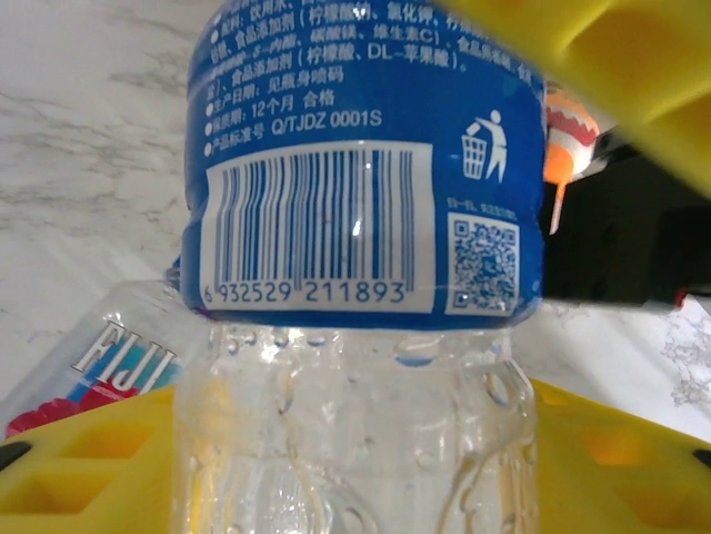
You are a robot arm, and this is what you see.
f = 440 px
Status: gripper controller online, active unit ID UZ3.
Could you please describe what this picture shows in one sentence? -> A clear plastic bottle with a blue label, a barcode and a QR code is seen close up among yellow gripper fingers, with a Fiji bottle lying on a white marble-patterned surface behind it.
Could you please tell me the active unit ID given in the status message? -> The active unit ID is UZ3.
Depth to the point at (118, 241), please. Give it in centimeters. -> 27.4 cm
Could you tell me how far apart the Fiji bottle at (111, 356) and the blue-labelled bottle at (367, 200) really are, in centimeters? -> 16.8 cm
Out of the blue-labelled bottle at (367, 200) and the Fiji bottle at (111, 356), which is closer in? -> The blue-labelled bottle
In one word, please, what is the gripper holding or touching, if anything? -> Bottle
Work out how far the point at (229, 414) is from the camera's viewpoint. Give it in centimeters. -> 6.7 cm
